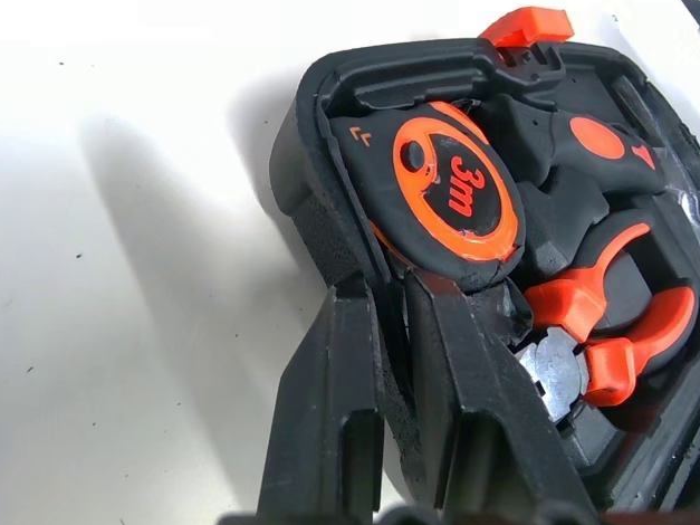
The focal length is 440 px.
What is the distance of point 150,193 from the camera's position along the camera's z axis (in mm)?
113

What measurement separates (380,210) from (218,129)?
0.188 feet

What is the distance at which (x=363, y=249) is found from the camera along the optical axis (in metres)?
0.098

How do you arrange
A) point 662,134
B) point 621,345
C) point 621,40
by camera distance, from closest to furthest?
point 621,345, point 662,134, point 621,40

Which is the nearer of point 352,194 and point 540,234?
point 352,194

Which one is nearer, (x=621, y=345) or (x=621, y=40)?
(x=621, y=345)

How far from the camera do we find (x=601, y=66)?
18.9 cm

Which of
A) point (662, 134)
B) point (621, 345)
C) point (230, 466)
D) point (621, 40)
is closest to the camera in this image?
point (230, 466)

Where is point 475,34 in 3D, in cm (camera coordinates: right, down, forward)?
(6.0, -11.0, 21.0)

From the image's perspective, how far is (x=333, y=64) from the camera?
0.116m

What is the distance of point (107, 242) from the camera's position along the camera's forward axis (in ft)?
0.343

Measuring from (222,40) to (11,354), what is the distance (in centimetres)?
10.5

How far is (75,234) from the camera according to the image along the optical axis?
0.335ft

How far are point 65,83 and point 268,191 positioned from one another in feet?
0.191

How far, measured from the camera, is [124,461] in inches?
3.63

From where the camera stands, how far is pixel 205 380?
0.104 metres

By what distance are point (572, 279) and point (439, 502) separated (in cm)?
8.6

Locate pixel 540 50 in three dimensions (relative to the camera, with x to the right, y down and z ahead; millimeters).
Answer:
(69, -77, 159)

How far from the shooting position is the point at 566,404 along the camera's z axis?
0.116 meters

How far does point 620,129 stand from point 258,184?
0.467 feet

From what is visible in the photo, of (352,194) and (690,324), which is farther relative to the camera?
(690,324)

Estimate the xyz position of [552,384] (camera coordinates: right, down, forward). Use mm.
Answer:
(53, 32, 116)

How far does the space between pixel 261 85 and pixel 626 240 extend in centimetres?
13.1
